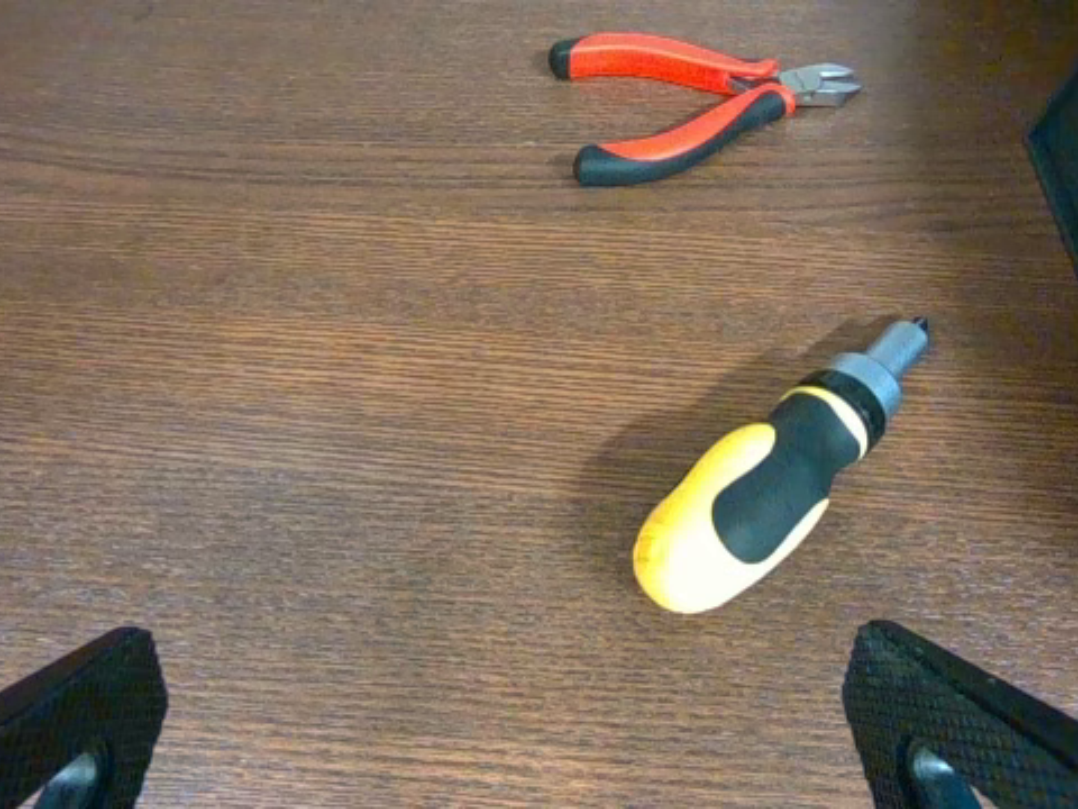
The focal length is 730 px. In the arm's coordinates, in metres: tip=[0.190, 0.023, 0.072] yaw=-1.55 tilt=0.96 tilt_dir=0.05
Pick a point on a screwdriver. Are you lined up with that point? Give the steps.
Screwdriver: pixel (744, 506)
Going straight down, the gripper lands at: (517, 728)
Offset right in the image ≈ 0.051 m
Offset up in the image ≈ 0.043 m
Image right, in the arm's axes = (cos(yaw), sin(yaw)) = (cos(-1.55), sin(-1.55)) = (0.021, -1.000)
Image up, in the arm's axes = (-sin(yaw), cos(yaw)) = (1.000, 0.021)
Move = offset right × image right + offset up × image up = 0.051 × (0.021, -1.000) + 0.043 × (1.000, 0.021) = (0.044, -0.050) m
New position = tip + move = (0.190, 0.023) + (0.044, -0.050) = (0.234, -0.027) m
Distance to move = √(0.044² + (-0.050)²) = 0.067 m
Lined up (within 0.02 m)? 0.067 ≥ 0.02, so no
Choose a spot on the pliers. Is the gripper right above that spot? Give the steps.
Pliers: pixel (769, 91)
Going straight down, the gripper lands at: (517, 728)
Offset right in the image ≈ 0.087 m
Offset up in the image ≈ 0.202 m
Image right, in the arm's axes = (cos(yaw), sin(yaw)) = (cos(-1.55), sin(-1.55)) = (0.021, -1.000)
Image up, in the arm's axes = (-sin(yaw), cos(yaw)) = (1.000, 0.021)
Move = offset right × image right + offset up × image up = 0.087 × (0.021, -1.000) + 0.202 × (1.000, 0.021) = (0.204, -0.083) m
New position = tip + move = (0.190, 0.023) + (0.204, -0.083) = (0.394, -0.060) m
Distance to move = √(0.204² + (-0.083)²) = 0.220 m
Lined up (within 0.02 m)? 0.220 ≥ 0.02, so no
